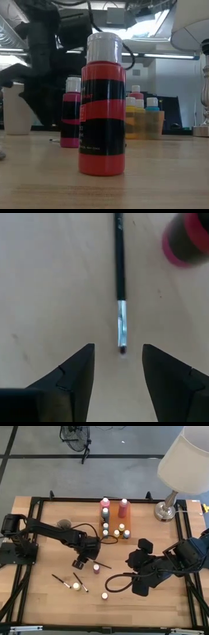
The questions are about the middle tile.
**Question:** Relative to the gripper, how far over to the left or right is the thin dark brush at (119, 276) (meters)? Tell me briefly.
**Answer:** 0.002 metres to the right, approximately.

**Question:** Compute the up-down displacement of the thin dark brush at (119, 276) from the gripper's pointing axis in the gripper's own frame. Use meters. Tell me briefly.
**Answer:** Nudge it 0.039 metres up.

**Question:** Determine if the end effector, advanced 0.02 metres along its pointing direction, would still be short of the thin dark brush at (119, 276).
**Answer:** yep

